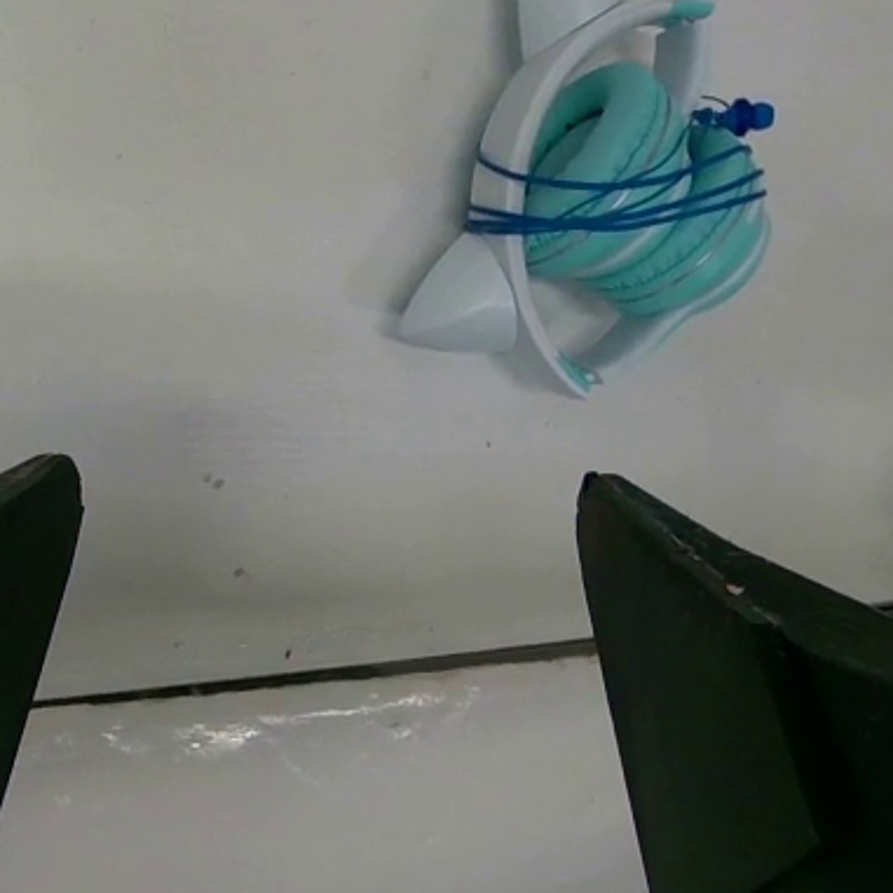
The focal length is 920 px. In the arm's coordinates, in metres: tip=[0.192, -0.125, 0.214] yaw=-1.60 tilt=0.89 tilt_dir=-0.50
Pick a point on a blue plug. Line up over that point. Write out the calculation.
Blue plug: pixel (739, 113)
Where the gripper would land: (64, 366)
Error right in the picture ≈ 0.262 m
Error up in the picture ≈ 0.101 m
Picture right, in the arm's axes = (cos(yaw), sin(yaw)) = (cos(-1.60), sin(-1.60)) = (-0.029, -1.000)
Picture up, in the arm's axes = (-sin(yaw), cos(yaw)) = (1.000, -0.029)
Move = error right · picture right + error up · picture up = 0.262 · (-0.029, -1.000) + 0.101 · (1.000, -0.029) = (0.093, -0.265) m
Target = tip + move = (0.192, -0.125) + (0.093, -0.265) = (0.285, -0.390) m
Length of the move = √(0.093² + (-0.265)²) = 0.281 m
Lined up before moving (within 0.02 m)? 0.281 ≥ 0.02, so no
